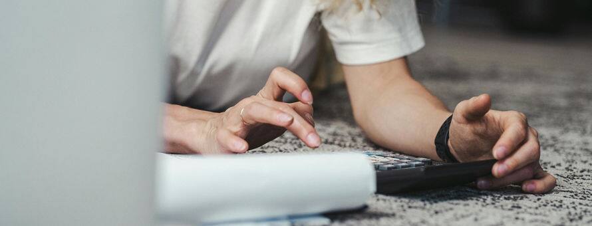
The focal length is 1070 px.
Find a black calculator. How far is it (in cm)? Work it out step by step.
Pixel: (422, 172)
Edge pixels: (377, 172), (490, 172)
Size in pixels = 490 - 377 = 113 px
Physical size ≈ 14.0 cm
Depth = focal length * physical size / size in pixels = 1070 * 14.0 / 113 = 132.6 cm
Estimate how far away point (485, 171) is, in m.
1.367
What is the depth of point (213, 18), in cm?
172.8
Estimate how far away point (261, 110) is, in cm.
135.3
